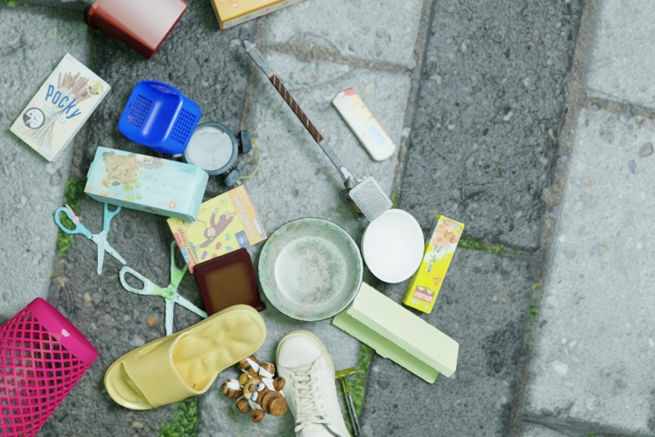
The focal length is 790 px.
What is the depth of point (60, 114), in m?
1.196
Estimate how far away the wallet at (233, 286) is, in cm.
119.3
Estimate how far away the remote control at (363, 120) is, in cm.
121.3
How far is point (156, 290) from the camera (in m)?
1.210
